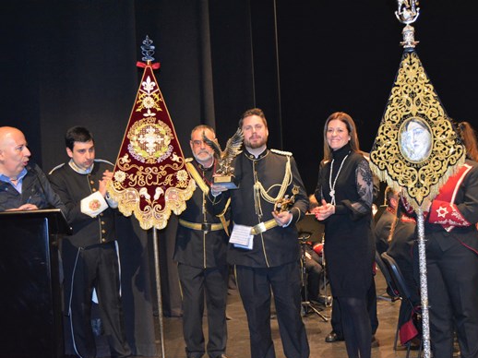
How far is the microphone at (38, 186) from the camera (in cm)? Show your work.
Edge pixels: (38, 166), (38, 209)
Actual size parallel to the image plane ≈ 28.7 cm
Size in the image = 209 − 166 = 43 px
Focal length ≈ 700 px
Distance = focal length × actual size / size in the image = 700 × 28.7 / 43 = 467.2 cm
